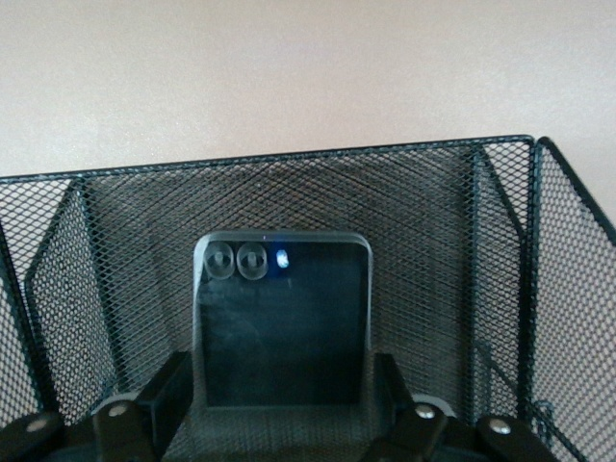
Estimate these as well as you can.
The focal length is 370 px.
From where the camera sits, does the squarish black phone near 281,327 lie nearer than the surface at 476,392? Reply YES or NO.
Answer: YES
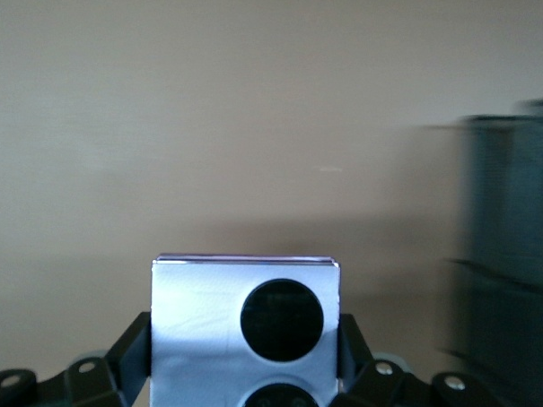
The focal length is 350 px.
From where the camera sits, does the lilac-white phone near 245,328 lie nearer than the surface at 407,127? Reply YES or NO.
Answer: YES
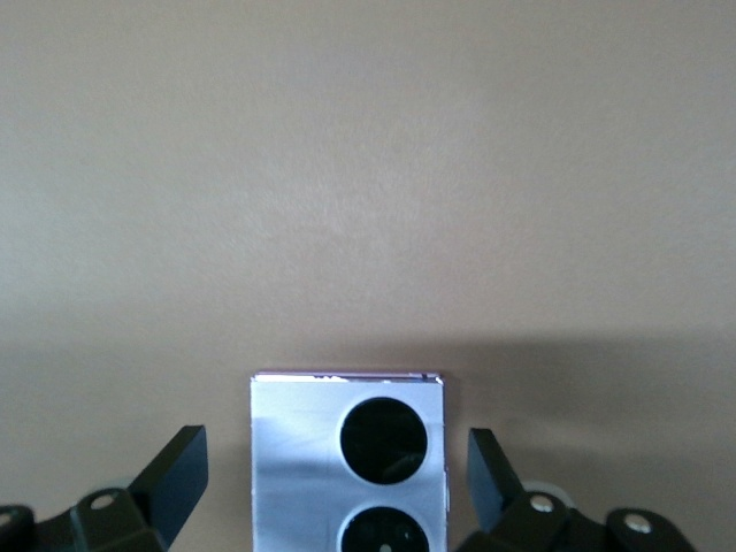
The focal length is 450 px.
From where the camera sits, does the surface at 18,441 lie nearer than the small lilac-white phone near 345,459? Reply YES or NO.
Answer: NO
